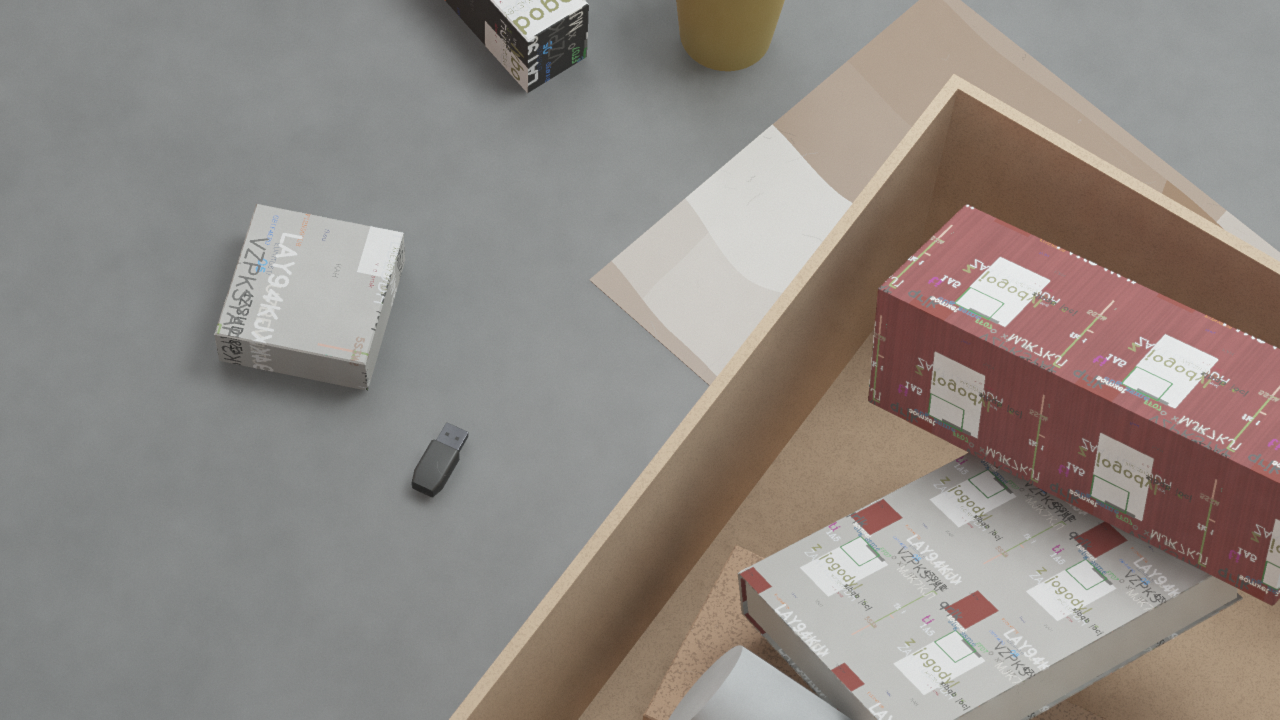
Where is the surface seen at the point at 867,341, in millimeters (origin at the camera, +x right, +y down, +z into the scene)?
(111, -9, 1411)

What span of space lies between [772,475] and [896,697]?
23.0cm

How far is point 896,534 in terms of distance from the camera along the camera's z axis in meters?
1.230

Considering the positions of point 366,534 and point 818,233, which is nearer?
point 366,534

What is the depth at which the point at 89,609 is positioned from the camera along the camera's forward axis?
133.1 centimetres

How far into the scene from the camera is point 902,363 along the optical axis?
1.240 metres

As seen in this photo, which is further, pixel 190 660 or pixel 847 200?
pixel 847 200

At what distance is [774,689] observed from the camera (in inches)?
45.72

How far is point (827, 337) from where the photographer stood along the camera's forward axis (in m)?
1.330

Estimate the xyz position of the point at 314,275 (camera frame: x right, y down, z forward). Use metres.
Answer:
(-0.157, -0.041, 1.389)

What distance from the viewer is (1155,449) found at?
117.3 cm

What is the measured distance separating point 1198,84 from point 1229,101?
18mm

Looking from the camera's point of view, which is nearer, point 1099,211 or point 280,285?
point 1099,211

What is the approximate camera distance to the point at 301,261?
1.393 m

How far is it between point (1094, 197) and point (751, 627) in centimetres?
24.5

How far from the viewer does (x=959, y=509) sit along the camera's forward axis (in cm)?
123.8

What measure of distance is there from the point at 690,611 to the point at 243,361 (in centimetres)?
25.0
